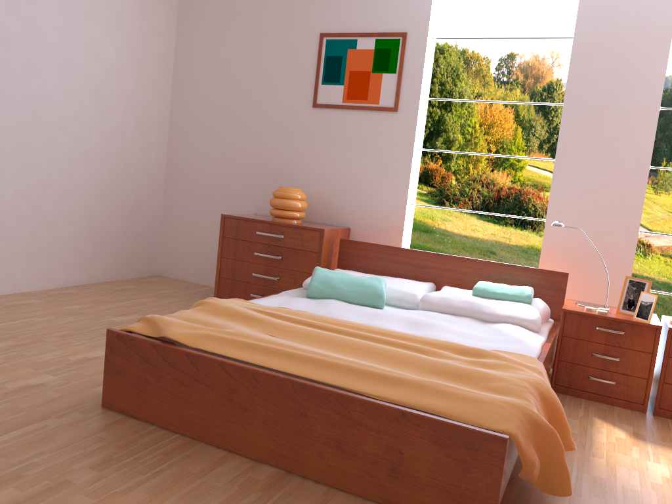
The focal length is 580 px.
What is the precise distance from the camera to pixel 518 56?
553cm

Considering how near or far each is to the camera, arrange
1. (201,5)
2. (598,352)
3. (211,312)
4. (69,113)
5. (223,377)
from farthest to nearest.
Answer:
1. (201,5)
2. (69,113)
3. (598,352)
4. (211,312)
5. (223,377)

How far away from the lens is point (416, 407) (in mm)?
1658

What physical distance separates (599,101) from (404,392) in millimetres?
2486

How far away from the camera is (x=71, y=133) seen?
12.8ft

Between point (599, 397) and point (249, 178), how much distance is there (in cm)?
282

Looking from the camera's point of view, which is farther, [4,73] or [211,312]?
[4,73]

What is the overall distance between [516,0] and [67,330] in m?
4.85

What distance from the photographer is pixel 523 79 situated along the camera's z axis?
18.1ft

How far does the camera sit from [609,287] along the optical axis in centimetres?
342

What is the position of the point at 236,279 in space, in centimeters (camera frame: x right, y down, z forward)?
(-69, 19, 405)

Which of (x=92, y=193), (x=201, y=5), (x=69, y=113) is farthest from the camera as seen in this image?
(x=201, y=5)

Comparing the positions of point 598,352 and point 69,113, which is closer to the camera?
point 598,352

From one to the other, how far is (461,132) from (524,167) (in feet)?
2.27

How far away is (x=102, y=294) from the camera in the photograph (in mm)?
3927

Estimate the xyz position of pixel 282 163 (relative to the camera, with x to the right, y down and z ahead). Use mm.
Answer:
(-396, -653, 4304)

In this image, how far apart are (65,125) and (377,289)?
95.0 inches

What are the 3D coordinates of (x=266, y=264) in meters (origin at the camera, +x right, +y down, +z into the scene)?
(-0.47, 0.09, 3.94)

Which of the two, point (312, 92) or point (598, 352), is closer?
point (598, 352)

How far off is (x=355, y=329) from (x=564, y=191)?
1861mm

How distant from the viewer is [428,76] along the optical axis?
3926mm

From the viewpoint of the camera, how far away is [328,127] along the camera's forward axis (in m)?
4.13

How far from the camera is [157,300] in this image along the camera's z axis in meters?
3.95
